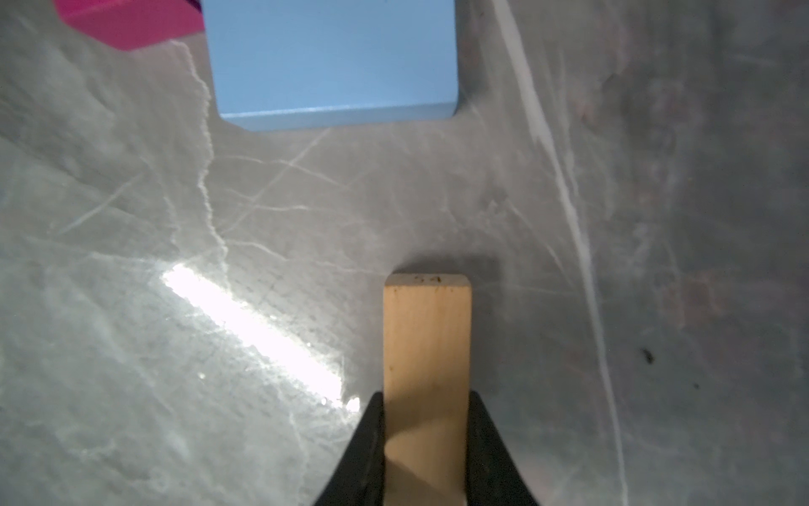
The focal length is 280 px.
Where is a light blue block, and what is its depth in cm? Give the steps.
Position in the image: (313, 64)
Endpoints: (211, 65), (456, 65)
Span in the image = 456 − 211 = 245 px
Physical span ≈ 6.0 cm
Distance from the camera = focal length × physical span / span in the image = 280 × 6.0 / 245 = 6.9 cm
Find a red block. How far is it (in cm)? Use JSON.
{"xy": [127, 23], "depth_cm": 7.2}
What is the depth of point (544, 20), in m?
0.084
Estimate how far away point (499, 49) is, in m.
0.085
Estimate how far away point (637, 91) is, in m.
0.087
